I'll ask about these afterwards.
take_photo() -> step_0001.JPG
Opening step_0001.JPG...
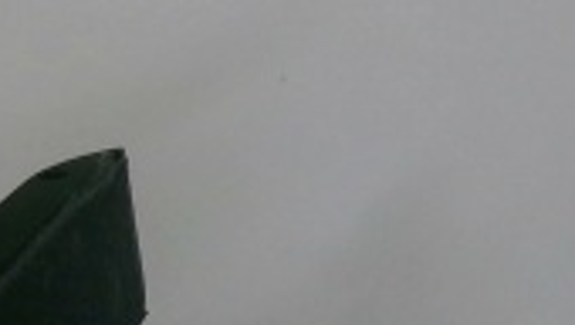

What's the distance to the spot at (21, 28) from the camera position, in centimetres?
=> Around 20.6 cm
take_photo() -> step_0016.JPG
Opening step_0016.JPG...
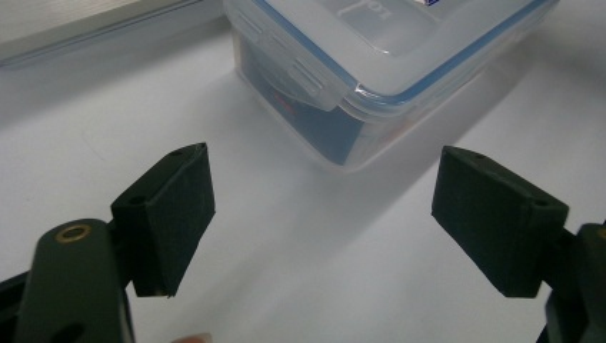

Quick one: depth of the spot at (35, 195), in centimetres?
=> Around 14.9 cm
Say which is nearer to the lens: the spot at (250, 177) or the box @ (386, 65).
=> The box @ (386, 65)
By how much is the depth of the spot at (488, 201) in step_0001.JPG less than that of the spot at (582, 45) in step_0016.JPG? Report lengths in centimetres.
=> 11.4 cm
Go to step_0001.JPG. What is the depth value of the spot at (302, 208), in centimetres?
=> Around 18.1 cm
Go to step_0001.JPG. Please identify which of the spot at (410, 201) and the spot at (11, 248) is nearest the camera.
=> The spot at (11, 248)
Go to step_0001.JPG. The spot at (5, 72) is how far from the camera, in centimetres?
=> Around 19.8 cm
